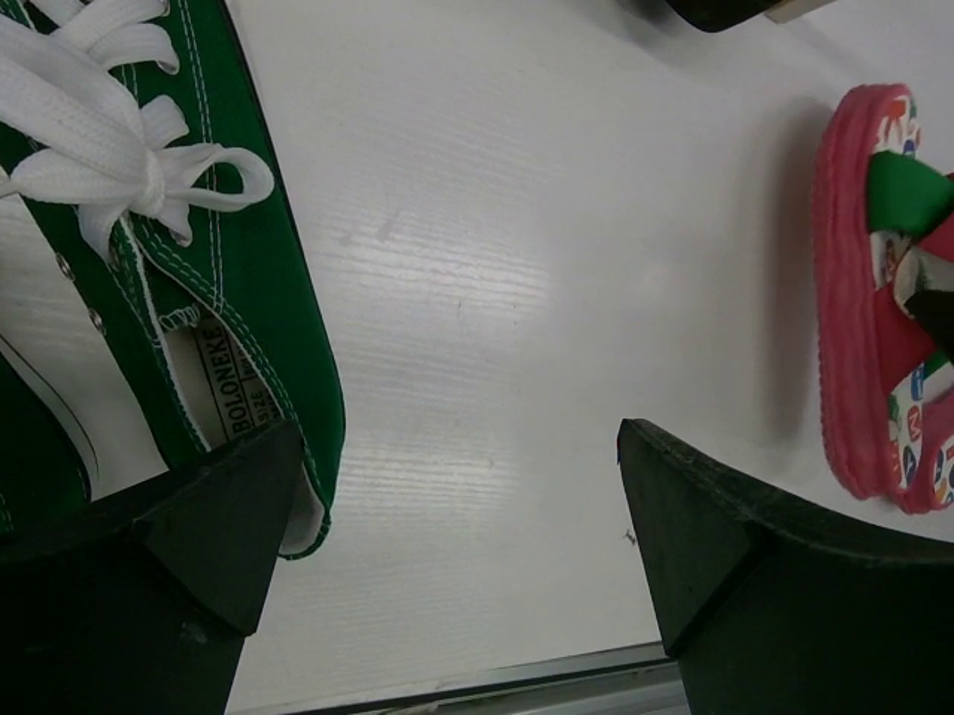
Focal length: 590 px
In which direction, rightward or leftward from the camera, would a sideways sweep of the green canvas sneaker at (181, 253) bring it into contact with the flip-flop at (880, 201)?
rightward

Does hugging the right side of the frame give more or less clearance from the green canvas sneaker than hugging the left side?
more

To set a cup down as far from the flip-flop as possible, which side of the image should it go on, right or left?
left

If the flip-flop and the green canvas sneaker swapped places, would the flip-flop end up farther from the camera than it is now?
no

